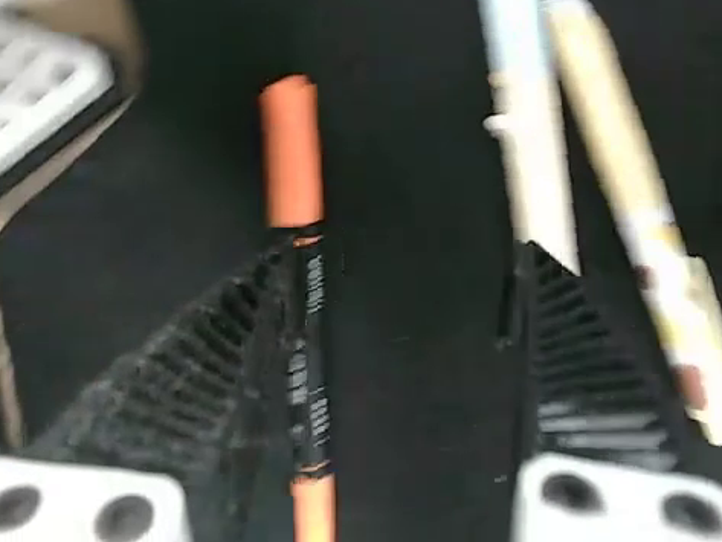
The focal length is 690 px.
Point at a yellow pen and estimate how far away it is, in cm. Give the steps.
Location: (635, 208)
Edge pixels: (618, 230), (672, 209)
Size in the image = √((672 - 618)² + (230 - 209)²) = 58 px
Real size ≈ 1.9 cm
Depth = focal length · real size / size in the image = 690 · 1.9 / 58 = 22.6 cm
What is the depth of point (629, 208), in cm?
21.1
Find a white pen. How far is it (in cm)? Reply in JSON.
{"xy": [512, 41], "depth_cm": 21.2}
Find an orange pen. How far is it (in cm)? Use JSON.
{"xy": [290, 154], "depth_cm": 19.6}
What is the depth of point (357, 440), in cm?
20.9
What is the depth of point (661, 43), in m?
0.220
